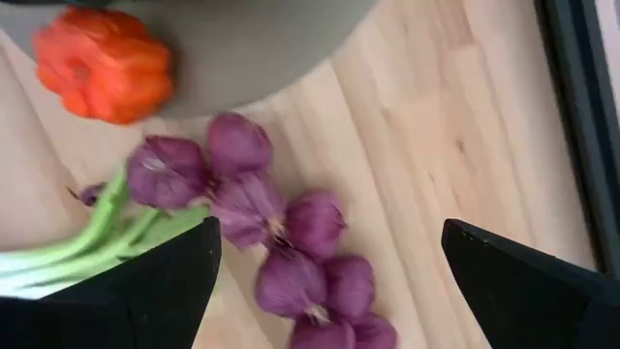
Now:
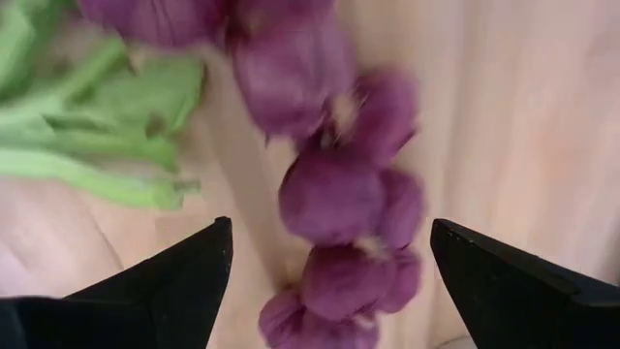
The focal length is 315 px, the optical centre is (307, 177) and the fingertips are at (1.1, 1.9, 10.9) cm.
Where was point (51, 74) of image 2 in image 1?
[122, 227]
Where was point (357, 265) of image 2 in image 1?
[313, 331]
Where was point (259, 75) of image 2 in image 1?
[221, 213]
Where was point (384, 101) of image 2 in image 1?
[307, 212]
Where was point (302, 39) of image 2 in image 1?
[238, 189]
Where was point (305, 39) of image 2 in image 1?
[242, 189]
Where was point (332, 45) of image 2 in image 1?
[254, 189]
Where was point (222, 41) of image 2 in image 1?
[211, 193]
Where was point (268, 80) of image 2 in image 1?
[227, 215]
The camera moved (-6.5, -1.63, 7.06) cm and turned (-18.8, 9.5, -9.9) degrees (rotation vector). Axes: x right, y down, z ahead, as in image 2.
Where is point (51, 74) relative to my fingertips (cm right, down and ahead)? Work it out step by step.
Match in image 1: (122, 227)
Lens distortion: small
Corrected for the turn = (122, 227) rotated by (18.8, -9.5, 9.9) degrees = (41, 80)
Disparity in x = 41 - 51 = -10 px
Pixels from centre = 41 - 307 = -266 px
Depth = (focal length × move right - pixels from centre × move ahead) / disparity = (315 × (-6.5) - (-266) × 7.06) / (-10) = (-2047.5 - (-1877.96)) / (-10) = -169.54 / (-10) = 17.0 cm
Right of the camera ≈ -14.0 cm
Down from the camera ≈ -5.6 cm
From the fingertips = (right, down, depth) - fingertips = (-14.0, -5.6, 17.0) - (1.1, 1.9, 10.9) = (-15.1, -7.5, 6.1) cm
Is that point where the fingertips would close? no
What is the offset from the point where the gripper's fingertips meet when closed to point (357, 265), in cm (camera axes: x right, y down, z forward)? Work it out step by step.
Match in image 1: (313, 331)
Lens distortion: small
Corrected for the turn = (313, 331) rotated by (18.8, -9.5, 9.9) degrees = (246, 213)
Disparity in x = 246 - 357 = -111 px
Pixels from centre = 246 - 307 = -61 px
Depth = (focal length × move right - pixels from centre × move ahead) / disparity = (315 × (-6.5) - (-61) × 7.06) / (-111) = (-2047.5 - (-430.66)) / (-111) = -1616.84 / (-111) = 14.6 cm
Right of the camera = (x - centre x) × depth / focal length = (357 - 307) × 14.6 / 315 = 2.3 cm
Down from the camera = (y - centre y) × depth / focal length = (265 - 177) × 14.6 / 315 = 4.1 cm
From the fingertips = (right, down, depth) - fingertips = (2.3, 4.1, 14.6) - (1.1, 1.9, 10.9) = (1.2, 2.2, 3.7) cm
Is that point where the fingertips would close? no
